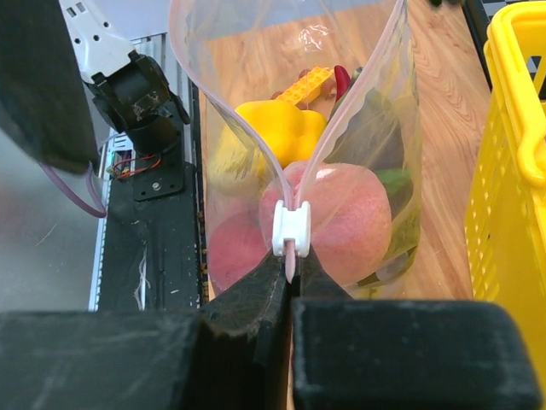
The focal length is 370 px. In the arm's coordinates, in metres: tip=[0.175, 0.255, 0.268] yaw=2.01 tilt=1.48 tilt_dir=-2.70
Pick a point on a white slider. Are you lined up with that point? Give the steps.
White slider: pixel (291, 229)
Going straight down, the gripper lands at: (325, 369)
Error right in the picture ≈ 0.004 m
Error up in the picture ≈ -0.017 m (measured in the arm's xy plane; from this camera angle, the point appears above the landing spot)
Picture right, in the arm's axes = (cos(yaw), sin(yaw)) = (cos(2.01), sin(2.01)) = (-0.425, 0.905)
Picture up, in the arm's axes = (-sin(yaw), cos(yaw)) = (-0.905, -0.425)
Move = error right * picture right + error up * picture up = 0.004 * (-0.425, 0.905) + (-0.017) * (-0.905, -0.425) = (0.014, 0.011) m
Target = tip + move = (0.175, 0.255) + (0.014, 0.011) = (0.189, 0.266) m
Length of the move = sqrt(0.014^2 + 0.011^2) = 0.018 m
Lined up (within 0.02 m)? 0.018 < 0.02, so yes
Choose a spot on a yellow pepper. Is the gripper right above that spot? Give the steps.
Yellow pepper: pixel (280, 128)
Going straight down, the gripper lands at: (325, 369)
Error right in the picture ≈ -0.015 m
Error up in the picture ≈ 0.098 m
Picture right, in the arm's axes = (cos(yaw), sin(yaw)) = (cos(2.01), sin(2.01)) = (-0.425, 0.905)
Picture up, in the arm's axes = (-sin(yaw), cos(yaw)) = (-0.905, -0.425)
Move = error right * picture right + error up * picture up = -0.015 * (-0.425, 0.905) + 0.098 * (-0.905, -0.425) = (-0.082, -0.055) m
Target = tip + move = (0.175, 0.255) + (-0.082, -0.055) = (0.093, 0.200) m
Length of the move = sqrt((-0.082)^2 + (-0.055)^2) = 0.099 m
Lined up (within 0.02 m)? 0.099 >= 0.02, so no
